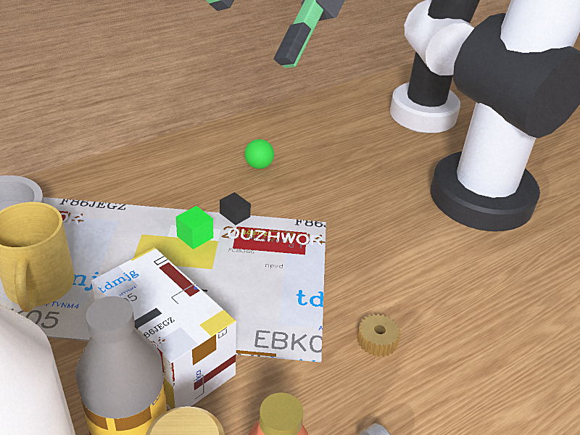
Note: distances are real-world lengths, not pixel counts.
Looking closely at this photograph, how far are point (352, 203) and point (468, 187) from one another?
5.73 inches

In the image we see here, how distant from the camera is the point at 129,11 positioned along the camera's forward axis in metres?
3.18

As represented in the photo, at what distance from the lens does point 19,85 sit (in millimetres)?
2586

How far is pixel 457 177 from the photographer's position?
83.0 centimetres

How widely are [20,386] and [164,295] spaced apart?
267 mm

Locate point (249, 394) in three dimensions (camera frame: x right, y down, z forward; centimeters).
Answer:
(-3.8, 16.5, 60.7)

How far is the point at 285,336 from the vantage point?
0.66 m

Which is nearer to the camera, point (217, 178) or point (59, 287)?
point (59, 287)

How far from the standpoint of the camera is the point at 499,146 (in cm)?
75.8

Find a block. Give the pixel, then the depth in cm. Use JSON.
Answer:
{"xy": [235, 208], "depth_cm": 77.5}

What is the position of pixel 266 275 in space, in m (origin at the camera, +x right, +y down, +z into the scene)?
(-0.026, 0.065, 0.722)

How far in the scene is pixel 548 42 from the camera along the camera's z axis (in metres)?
0.68

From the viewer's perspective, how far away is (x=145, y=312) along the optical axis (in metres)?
0.57

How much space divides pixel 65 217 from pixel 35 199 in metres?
0.06

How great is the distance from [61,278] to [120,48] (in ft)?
7.90

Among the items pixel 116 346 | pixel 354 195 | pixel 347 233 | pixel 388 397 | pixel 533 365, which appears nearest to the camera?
pixel 116 346

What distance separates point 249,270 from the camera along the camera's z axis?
72.6cm

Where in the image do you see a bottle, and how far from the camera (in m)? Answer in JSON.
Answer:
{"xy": [119, 372], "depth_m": 0.436}

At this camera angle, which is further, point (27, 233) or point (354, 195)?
point (354, 195)
